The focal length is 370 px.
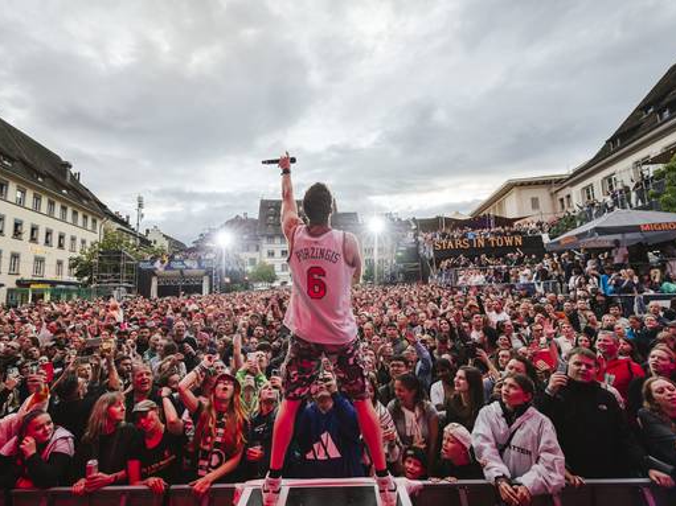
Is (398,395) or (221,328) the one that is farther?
(221,328)

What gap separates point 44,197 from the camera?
3416cm

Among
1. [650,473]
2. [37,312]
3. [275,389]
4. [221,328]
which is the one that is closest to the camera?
[650,473]

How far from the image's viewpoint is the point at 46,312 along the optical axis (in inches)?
580

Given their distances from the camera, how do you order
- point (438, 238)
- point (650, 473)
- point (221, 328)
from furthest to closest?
point (438, 238) → point (221, 328) → point (650, 473)

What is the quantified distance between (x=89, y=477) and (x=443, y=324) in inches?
288

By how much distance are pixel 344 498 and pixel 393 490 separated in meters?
0.41

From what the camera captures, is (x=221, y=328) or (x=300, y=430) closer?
(x=300, y=430)

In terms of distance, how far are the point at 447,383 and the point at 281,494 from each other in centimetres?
360

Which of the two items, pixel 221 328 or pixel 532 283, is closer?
pixel 221 328

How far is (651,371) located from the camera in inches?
198

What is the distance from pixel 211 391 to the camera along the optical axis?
14.7ft

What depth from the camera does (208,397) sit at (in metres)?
4.63

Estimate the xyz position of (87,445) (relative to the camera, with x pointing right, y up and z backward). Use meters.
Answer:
(-2.80, -2.15, -3.95)

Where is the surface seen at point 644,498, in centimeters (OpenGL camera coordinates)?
(263, -212, -336)

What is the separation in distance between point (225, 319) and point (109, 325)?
4331mm

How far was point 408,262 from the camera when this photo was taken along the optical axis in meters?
31.7

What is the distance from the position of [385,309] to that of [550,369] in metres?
9.14

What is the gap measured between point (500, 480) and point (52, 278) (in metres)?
42.6

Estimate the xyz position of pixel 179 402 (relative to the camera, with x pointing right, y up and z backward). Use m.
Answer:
(-2.15, -2.02, -4.86)

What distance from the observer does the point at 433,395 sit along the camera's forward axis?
5.77 meters

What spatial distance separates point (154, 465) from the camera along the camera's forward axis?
12.5ft

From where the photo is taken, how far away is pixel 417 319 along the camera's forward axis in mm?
11372
